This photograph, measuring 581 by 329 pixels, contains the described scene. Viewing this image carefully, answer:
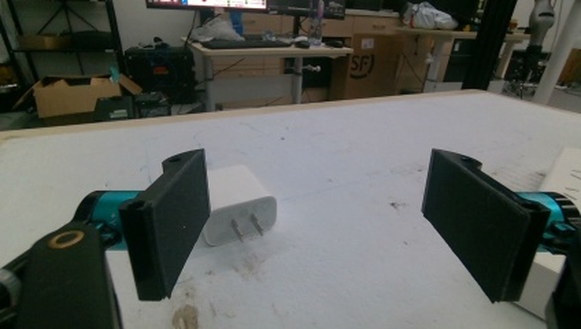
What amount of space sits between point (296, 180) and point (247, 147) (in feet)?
0.274

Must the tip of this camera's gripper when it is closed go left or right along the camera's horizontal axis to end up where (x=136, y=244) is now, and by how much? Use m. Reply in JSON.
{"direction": "left", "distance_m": 0.045}

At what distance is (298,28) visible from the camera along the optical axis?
1730 millimetres

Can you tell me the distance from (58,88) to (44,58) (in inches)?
32.30

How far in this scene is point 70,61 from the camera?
2.456 meters

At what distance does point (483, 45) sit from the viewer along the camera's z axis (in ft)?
4.452

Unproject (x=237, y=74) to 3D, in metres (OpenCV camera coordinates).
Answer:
(-0.374, -0.634, 2.097)

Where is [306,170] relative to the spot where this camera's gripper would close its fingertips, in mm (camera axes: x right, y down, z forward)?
(5, 4, 168)

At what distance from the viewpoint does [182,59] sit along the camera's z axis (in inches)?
99.64

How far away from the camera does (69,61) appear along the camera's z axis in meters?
2.452

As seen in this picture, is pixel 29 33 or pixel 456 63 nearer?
pixel 456 63

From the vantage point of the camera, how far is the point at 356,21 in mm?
2244

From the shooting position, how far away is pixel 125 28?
2483 mm

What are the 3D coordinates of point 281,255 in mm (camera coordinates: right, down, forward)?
(-6, 55, 181)

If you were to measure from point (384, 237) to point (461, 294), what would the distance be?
0.175 feet

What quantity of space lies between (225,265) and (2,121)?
260.9cm

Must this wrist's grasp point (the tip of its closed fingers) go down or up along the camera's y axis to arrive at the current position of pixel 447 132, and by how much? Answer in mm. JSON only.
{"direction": "up", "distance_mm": 45}

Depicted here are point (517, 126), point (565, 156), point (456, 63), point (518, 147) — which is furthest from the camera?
point (456, 63)

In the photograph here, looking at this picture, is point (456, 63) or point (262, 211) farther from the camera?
point (456, 63)

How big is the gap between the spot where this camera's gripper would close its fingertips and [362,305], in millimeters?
86

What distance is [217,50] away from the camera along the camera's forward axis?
1287mm

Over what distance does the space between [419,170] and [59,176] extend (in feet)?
1.064

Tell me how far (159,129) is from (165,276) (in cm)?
31.5

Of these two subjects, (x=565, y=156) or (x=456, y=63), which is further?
(x=456, y=63)

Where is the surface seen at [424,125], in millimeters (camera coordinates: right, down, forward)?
(186, -55, 414)

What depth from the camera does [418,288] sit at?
16.4 cm

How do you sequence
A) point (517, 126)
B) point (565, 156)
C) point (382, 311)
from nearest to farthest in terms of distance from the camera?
point (382, 311) → point (565, 156) → point (517, 126)
